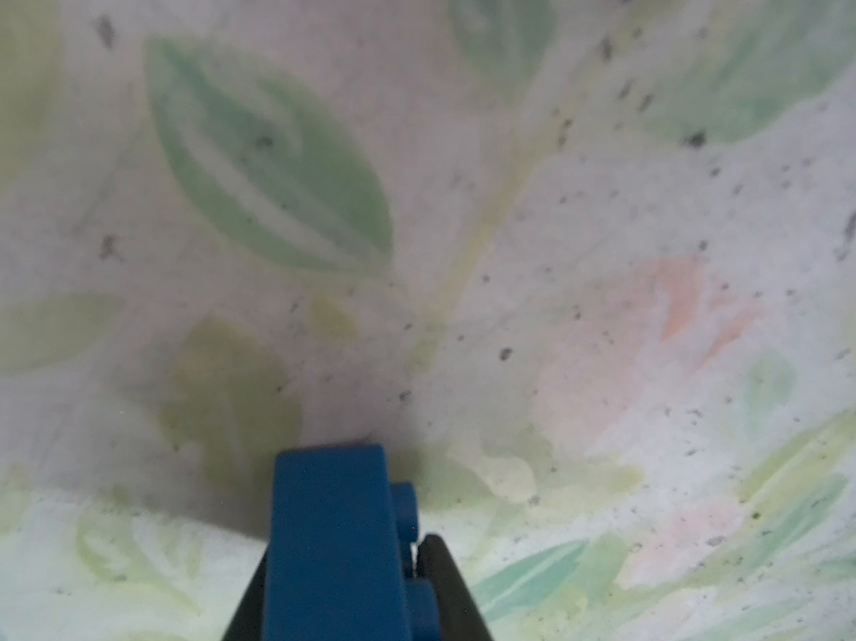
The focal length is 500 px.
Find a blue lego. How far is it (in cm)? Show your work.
Location: (352, 637)
Opposite edges: (265, 594), (433, 594)
Span in the image = 433 - 265 = 168 px
Physical span ~ 2.4 cm
Depth = focal length * physical span / span in the image = 500 * 2.4 / 168 = 7.1 cm
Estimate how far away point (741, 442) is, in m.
0.114
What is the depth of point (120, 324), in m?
0.068
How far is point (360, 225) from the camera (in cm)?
6.7
